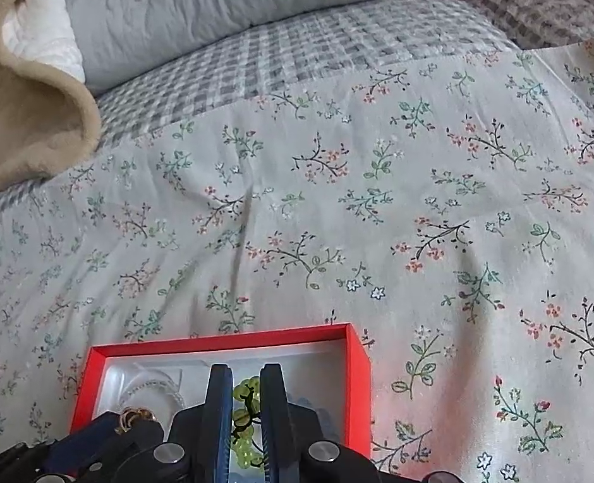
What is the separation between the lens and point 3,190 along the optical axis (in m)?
0.58

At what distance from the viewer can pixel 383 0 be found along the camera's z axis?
54.3 centimetres

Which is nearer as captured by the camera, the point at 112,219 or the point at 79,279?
the point at 79,279

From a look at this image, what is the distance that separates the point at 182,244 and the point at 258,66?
0.857 feet

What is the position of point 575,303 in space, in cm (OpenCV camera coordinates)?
(17.8, 3.3, 19.8)

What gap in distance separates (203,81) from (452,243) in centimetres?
40.0

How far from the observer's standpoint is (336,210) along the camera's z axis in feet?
1.06

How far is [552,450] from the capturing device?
0.505 feet

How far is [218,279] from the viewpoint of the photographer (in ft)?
1.01

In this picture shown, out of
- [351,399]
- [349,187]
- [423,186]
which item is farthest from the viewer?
[349,187]

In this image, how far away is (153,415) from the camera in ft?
0.69

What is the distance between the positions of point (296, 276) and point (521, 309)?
0.514 feet

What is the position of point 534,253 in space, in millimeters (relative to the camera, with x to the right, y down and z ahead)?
(160, 4, 226)

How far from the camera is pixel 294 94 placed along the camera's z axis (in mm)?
389

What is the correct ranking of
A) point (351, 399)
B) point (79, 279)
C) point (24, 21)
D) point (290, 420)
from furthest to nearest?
1. point (24, 21)
2. point (79, 279)
3. point (351, 399)
4. point (290, 420)

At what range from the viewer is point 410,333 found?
22.8 centimetres

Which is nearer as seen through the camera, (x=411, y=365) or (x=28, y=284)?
(x=411, y=365)

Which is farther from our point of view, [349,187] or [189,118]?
[189,118]

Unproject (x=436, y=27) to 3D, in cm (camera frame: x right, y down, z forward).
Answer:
(17.9, -26.6, 41.0)

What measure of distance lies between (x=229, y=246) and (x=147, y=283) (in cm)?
8.8

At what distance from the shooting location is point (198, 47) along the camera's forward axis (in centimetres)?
63.4

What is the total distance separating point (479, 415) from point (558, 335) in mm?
71
